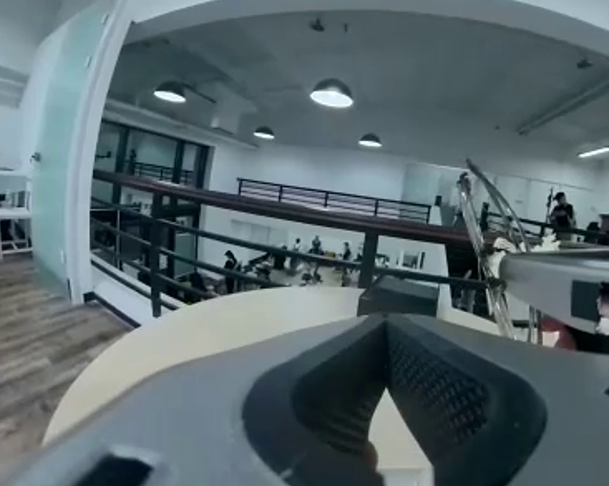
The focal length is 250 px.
The depth of the point at <287, 181> is 724 cm.
In this image, the depth of the point at <326, 146> is roughly 657 cm.
The distance from the camera to the point at <565, 140> comes out to 392 cm.
